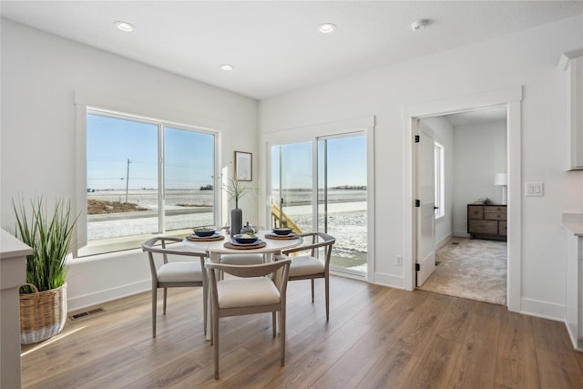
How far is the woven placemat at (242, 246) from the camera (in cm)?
218.8
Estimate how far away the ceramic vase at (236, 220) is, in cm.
265.0
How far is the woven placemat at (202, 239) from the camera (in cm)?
250.8
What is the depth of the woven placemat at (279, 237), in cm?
264.3
